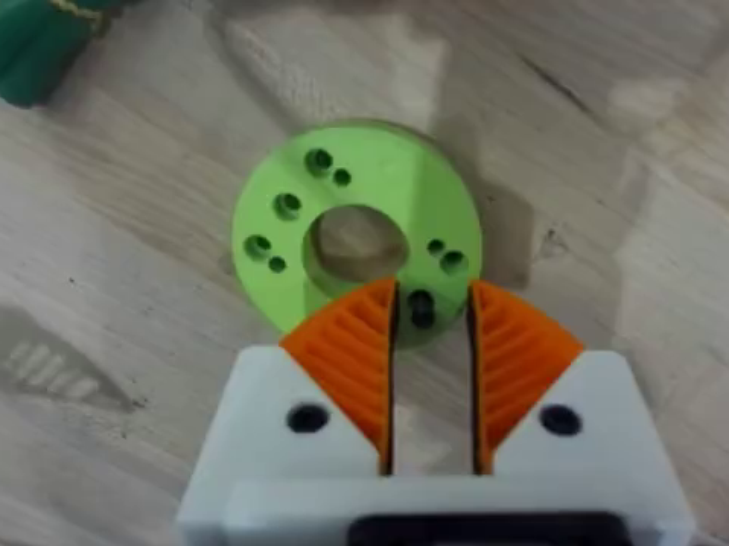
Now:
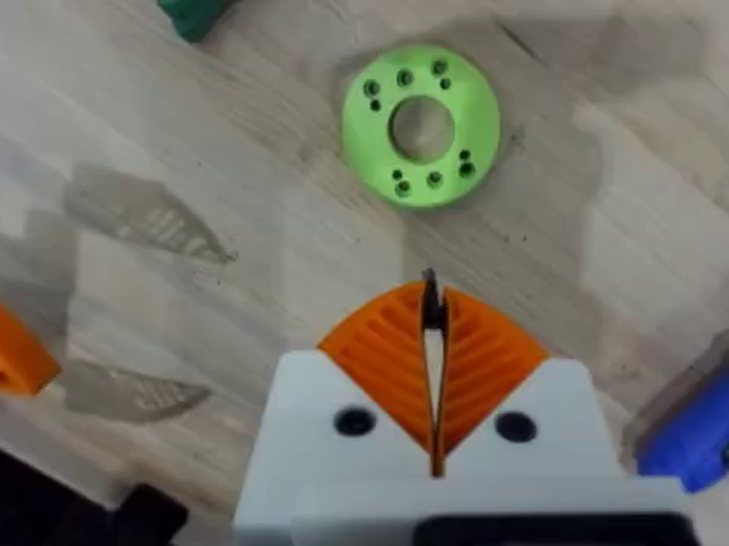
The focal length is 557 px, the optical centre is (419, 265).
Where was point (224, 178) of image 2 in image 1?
[113, 300]
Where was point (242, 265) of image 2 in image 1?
[154, 413]
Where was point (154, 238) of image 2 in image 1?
[23, 380]
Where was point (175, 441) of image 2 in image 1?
out of view
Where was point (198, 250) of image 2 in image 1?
[89, 395]
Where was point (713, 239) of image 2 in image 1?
out of view
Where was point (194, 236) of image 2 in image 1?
[80, 377]
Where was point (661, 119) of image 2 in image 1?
out of view
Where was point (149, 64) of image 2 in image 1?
out of view
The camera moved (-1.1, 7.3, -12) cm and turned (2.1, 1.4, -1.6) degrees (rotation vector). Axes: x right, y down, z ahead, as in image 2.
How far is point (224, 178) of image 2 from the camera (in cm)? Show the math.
Same point in image 1: (113, 300)
Lens distortion: small
Corrected for the turn = (113, 300) rotated by (-2.1, -1.4, 1.6) degrees = (93, 312)
Shift in y = 312 - 178 = 134 px
Pixels from centre = 312 - 265 = 47 px
Depth = (focal length * move down - pixels from centre * move ahead) / shift = (557 * 7.3 - 47 * (-12)) / 134 = (4066.1 - (-564)) / 134 = 4630.1 / 134 = 34.6 cm
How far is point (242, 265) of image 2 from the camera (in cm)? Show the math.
Same point in image 1: (154, 413)
Lens distortion: small
Corrected for the turn = (154, 413) rotated by (-2.1, -1.4, 1.6) degrees = (130, 429)
Shift in y = 429 - 265 = 164 px
Pixels from centre = 429 - 265 = 164 px
Depth = (focal length * move down - pixels from centre * move ahead) / shift = (557 * 7.3 - 164 * (-12)) / 164 = (4066.1 - (-1968)) / 164 = 6034.1 / 164 = 36.8 cm
